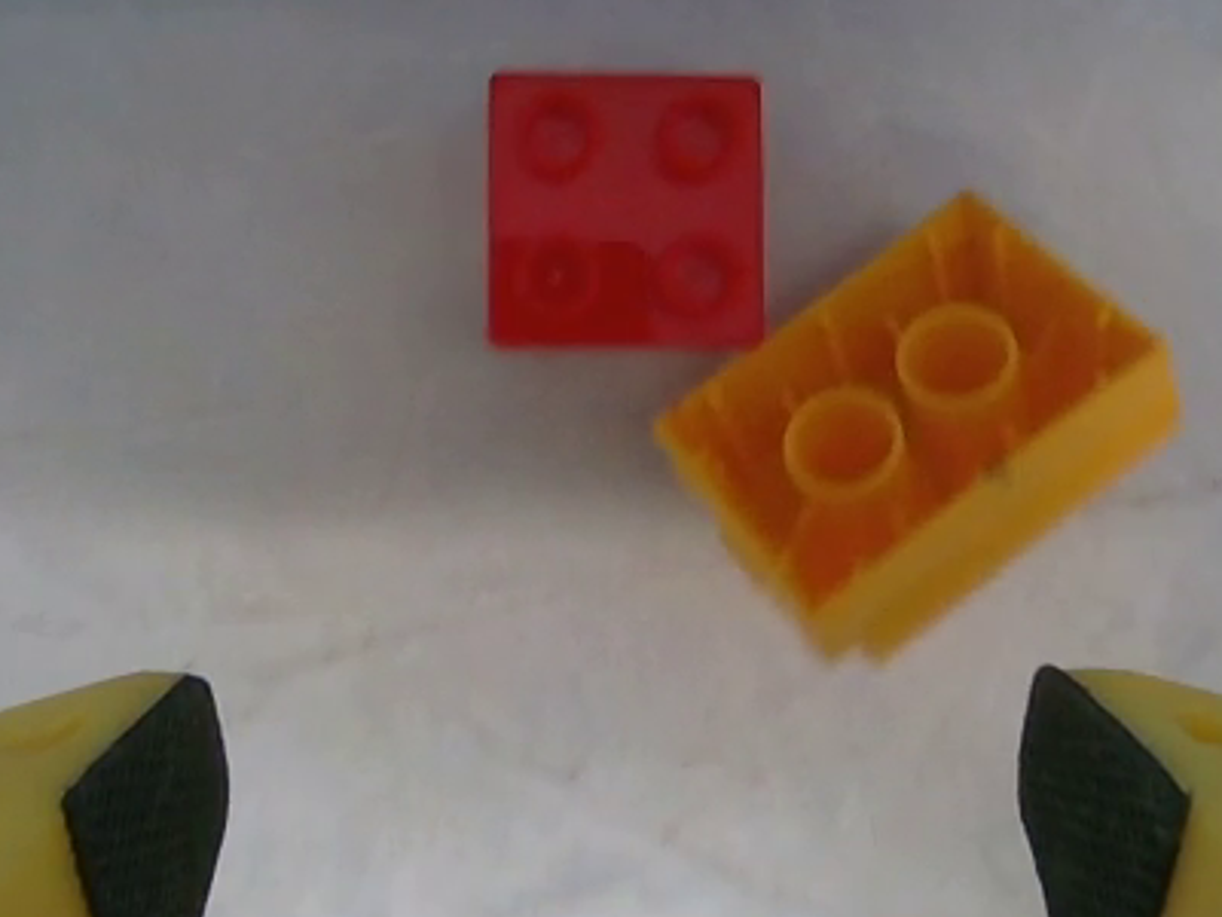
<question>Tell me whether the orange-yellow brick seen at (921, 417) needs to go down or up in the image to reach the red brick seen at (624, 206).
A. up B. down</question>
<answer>A.</answer>
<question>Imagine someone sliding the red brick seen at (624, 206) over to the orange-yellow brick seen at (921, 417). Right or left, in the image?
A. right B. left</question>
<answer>A.</answer>
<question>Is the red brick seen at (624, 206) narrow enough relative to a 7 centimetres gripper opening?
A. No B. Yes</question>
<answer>B.</answer>
